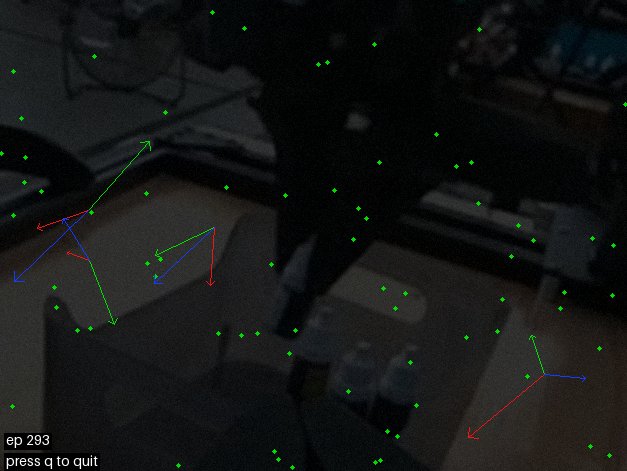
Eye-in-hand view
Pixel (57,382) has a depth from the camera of 14.1 in.
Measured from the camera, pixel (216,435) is 13.3 in away.
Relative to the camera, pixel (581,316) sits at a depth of 28.3 in.
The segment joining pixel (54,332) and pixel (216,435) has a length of 2.7 in.
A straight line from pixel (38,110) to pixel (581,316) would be 110.1 in long.
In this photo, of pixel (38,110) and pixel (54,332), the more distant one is pixel (38,110).
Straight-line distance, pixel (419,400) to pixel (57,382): 8.2 in.
